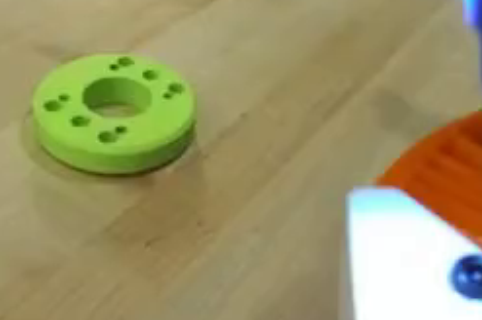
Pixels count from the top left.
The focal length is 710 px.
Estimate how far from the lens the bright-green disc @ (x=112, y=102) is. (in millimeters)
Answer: 418 mm
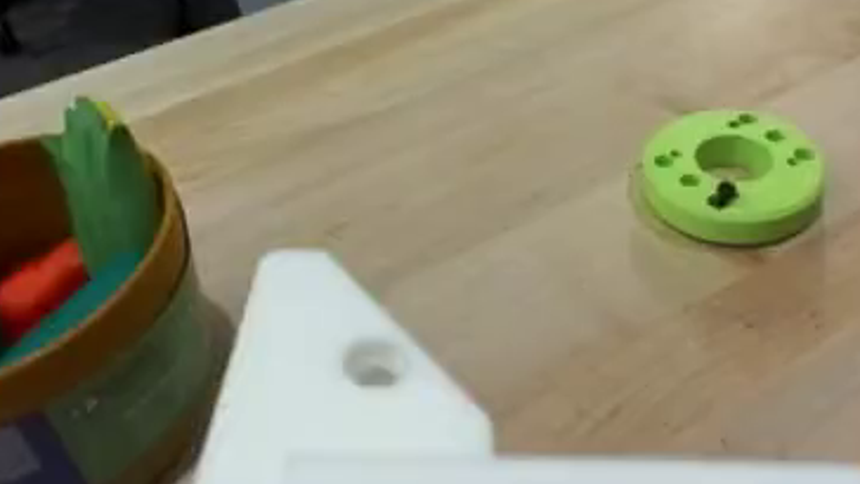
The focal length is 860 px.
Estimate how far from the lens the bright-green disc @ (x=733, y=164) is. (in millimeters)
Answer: 450 mm
